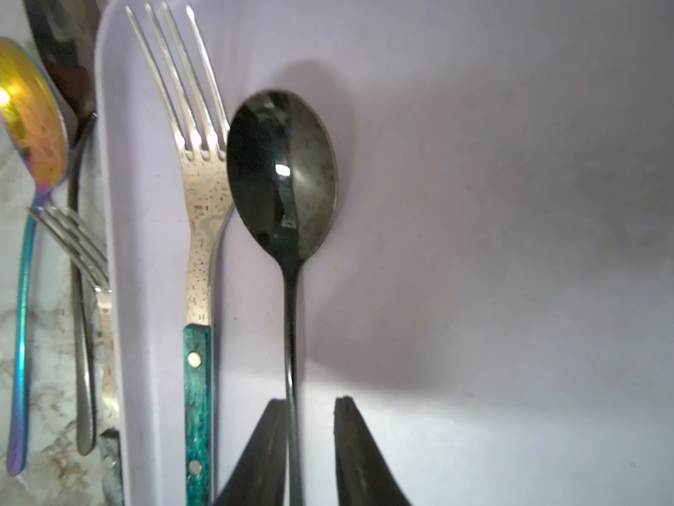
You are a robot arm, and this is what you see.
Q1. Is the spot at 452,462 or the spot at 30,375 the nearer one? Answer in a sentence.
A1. Pretty sure it's the spot at 452,462.

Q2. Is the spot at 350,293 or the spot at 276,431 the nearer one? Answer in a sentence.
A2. Pretty sure it's the spot at 276,431.

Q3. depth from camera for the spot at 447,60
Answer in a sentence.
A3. Its depth is about 9.6 cm.

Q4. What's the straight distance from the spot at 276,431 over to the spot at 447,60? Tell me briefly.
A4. About 11.8 cm.

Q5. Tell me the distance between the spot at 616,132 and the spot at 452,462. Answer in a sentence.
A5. That's roughly 11.5 cm.

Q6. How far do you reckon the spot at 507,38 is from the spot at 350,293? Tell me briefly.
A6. Looks like 9.1 cm.

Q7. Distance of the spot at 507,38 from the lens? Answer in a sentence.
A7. I'd estimate 9.3 cm.

